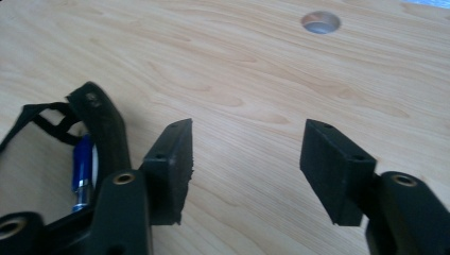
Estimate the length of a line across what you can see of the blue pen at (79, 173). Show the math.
True span ≈ 1.5 cm
Endpoints: (73, 173), (91, 174)
Apparent span = sqrt((91 - 73)^2 + (174 - 173)^2) = 18 px
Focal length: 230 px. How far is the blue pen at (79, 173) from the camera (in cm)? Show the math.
Depth = focal length * true span / apparent span = 230 * 1.5 / 18 = 19.2 cm
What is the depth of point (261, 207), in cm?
18.5
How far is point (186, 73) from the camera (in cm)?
27.6
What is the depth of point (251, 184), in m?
0.196
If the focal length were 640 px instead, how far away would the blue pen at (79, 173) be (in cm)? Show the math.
Depth = focal length * true span / apparent span = 640 * 1.5 / 18 = 53.3 cm
